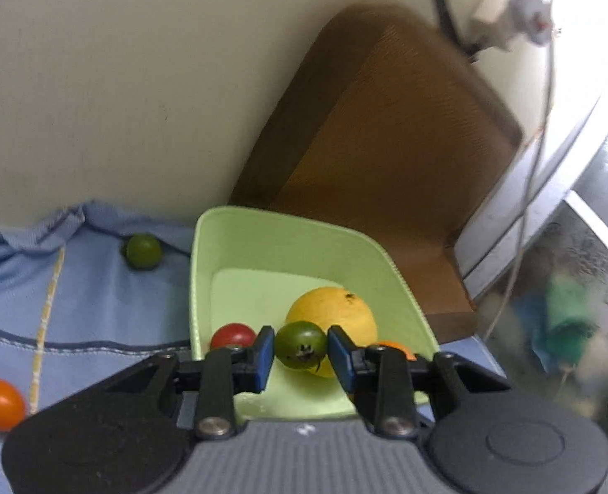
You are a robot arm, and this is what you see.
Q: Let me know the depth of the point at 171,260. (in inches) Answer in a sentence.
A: Seen from the camera, the point at 171,260 lies at a depth of 9.4 inches.
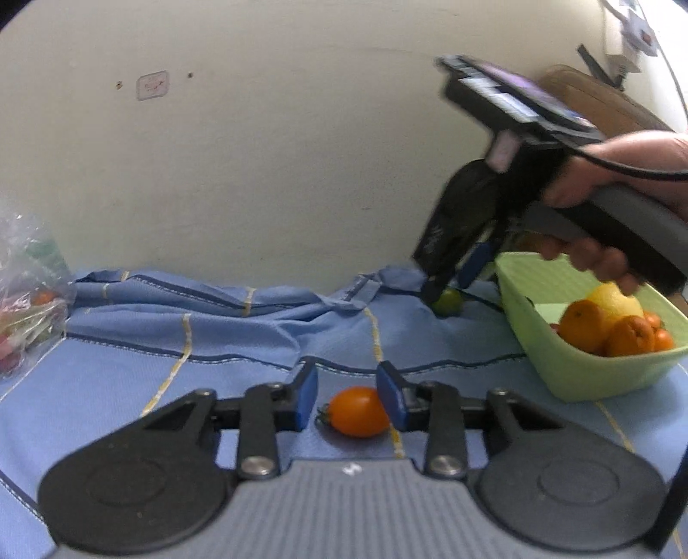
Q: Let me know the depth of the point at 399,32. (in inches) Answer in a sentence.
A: Seen from the camera, the point at 399,32 lies at a depth of 8.0 inches.
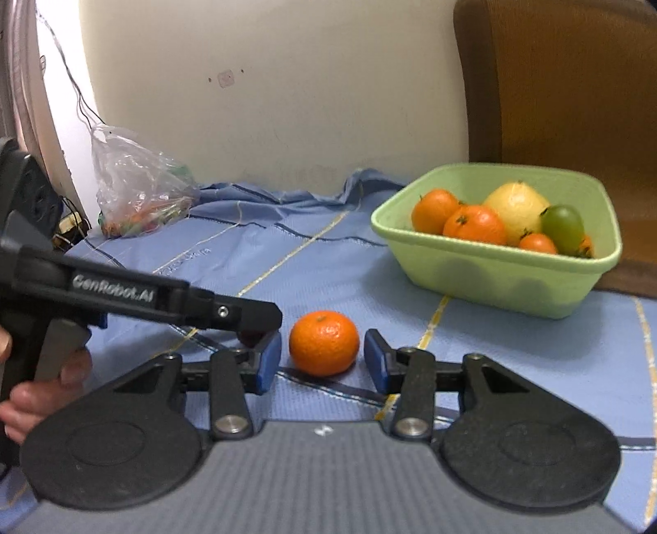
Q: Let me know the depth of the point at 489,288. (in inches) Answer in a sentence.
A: Seen from the camera, the point at 489,288 lies at a depth of 6.5 inches.
